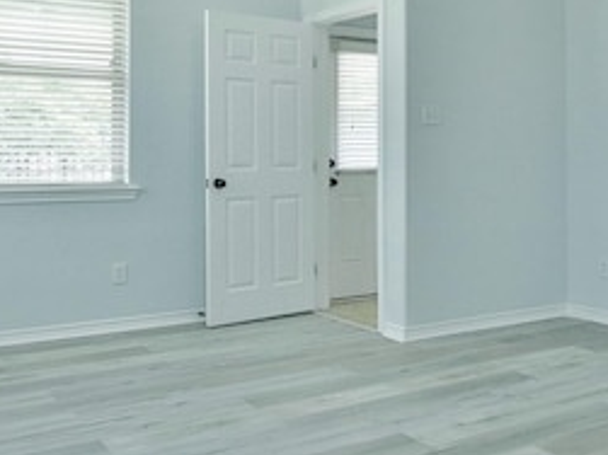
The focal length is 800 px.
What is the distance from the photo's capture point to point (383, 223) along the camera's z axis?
479 cm

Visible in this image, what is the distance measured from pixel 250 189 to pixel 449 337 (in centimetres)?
156

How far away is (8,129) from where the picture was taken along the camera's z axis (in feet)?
15.6

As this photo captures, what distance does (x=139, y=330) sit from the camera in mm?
5109

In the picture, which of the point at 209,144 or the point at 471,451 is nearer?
the point at 471,451

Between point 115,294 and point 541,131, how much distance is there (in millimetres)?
2878

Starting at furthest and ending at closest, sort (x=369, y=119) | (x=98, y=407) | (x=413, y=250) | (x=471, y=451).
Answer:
(x=369, y=119) > (x=413, y=250) > (x=98, y=407) > (x=471, y=451)

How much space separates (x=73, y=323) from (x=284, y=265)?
133 centimetres

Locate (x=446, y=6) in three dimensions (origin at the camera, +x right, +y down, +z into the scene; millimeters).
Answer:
(861, -1332, 4646)

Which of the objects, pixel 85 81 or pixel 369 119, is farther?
pixel 369 119

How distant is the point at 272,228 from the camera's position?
531 cm

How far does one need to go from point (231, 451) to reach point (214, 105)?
2.53 meters

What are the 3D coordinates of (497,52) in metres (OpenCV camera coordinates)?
(1.22, -1.11, 4.87)

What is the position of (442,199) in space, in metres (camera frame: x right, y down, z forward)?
(0.83, -0.17, 4.75)

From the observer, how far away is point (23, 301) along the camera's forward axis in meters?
4.83

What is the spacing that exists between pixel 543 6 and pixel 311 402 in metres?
3.04

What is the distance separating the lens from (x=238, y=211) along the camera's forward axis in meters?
5.17

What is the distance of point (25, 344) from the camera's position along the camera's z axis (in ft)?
15.8

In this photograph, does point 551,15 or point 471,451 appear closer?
point 471,451

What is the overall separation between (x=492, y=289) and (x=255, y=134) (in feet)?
5.92

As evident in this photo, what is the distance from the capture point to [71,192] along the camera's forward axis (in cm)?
487

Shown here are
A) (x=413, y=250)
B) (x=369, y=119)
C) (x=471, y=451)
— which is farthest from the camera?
(x=369, y=119)

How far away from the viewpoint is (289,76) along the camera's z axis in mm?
5308
